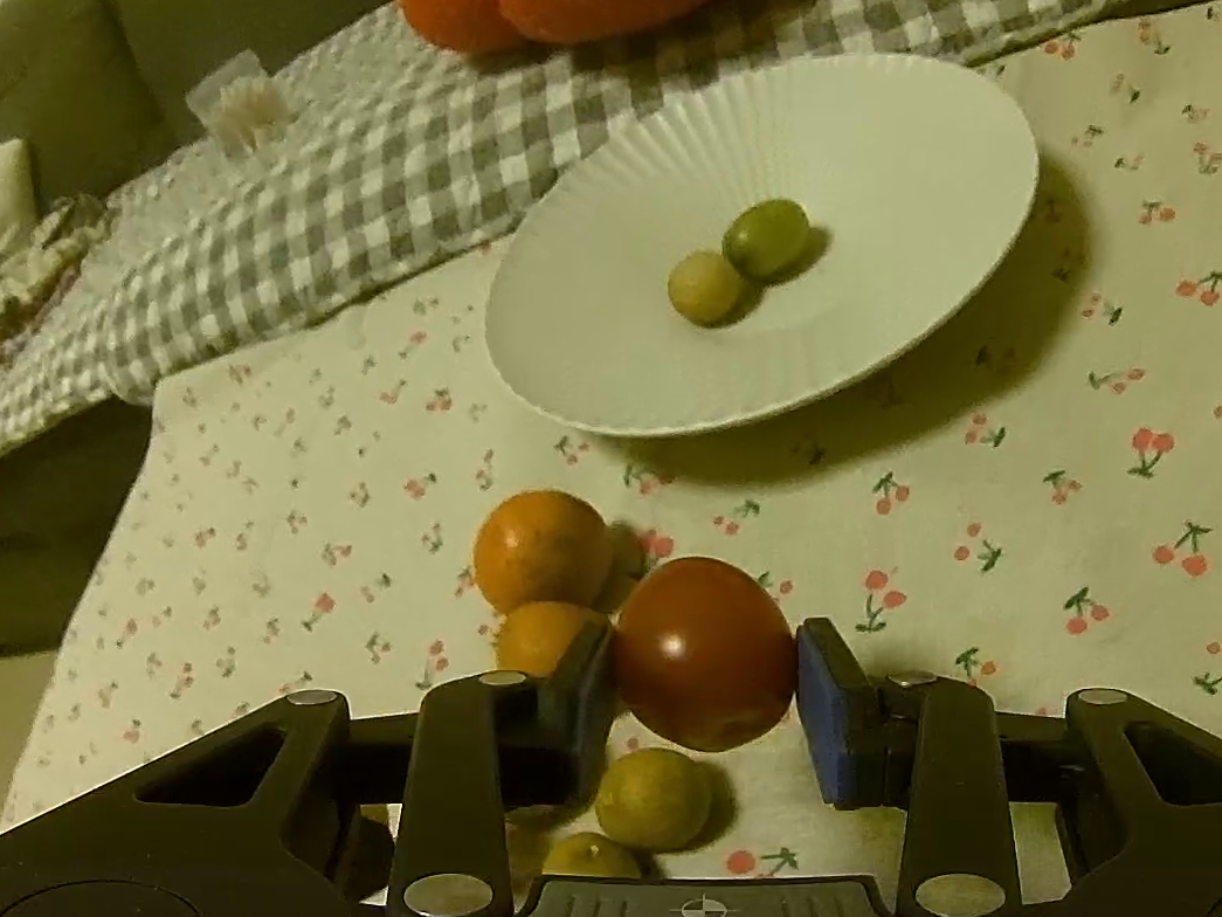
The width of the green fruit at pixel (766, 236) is 3.4 centimeters.
